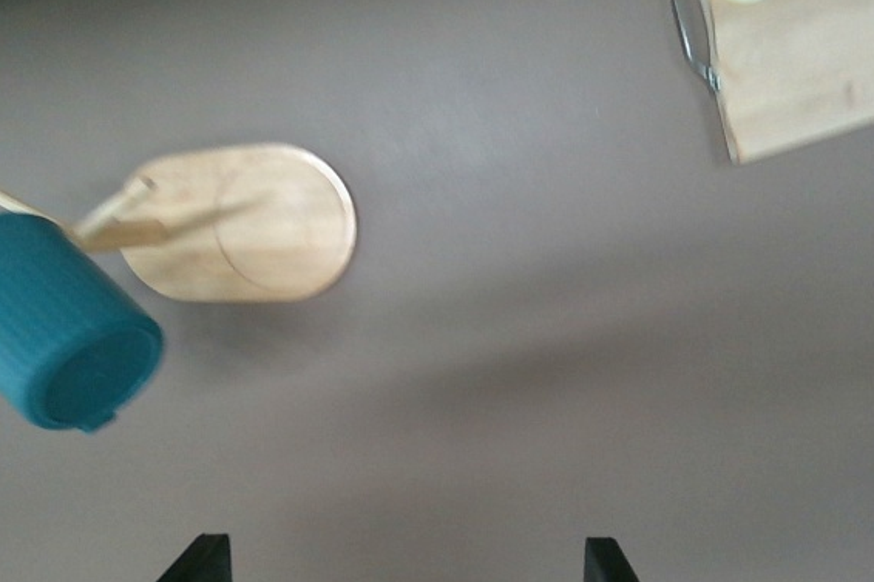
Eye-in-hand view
To aim directly at the teal cup @ (53, 334), the end effector must shift, in its own camera frame, up.
With respect to the fingers, the teal cup @ (53, 334) is located on the left.
Moving straight along its axis, the tool tip reaches the level of the teal cup @ (53, 334) after 13.9 centimeters.
